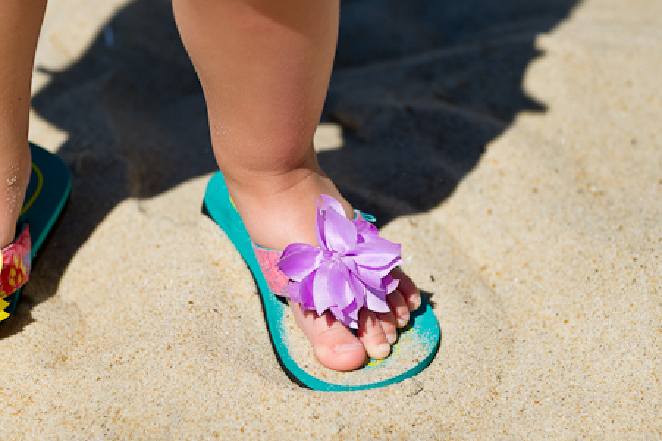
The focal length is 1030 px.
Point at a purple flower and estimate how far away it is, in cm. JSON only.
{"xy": [341, 266], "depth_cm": 51.1}
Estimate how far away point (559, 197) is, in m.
0.606
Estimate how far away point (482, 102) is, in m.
0.675
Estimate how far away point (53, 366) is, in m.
0.525
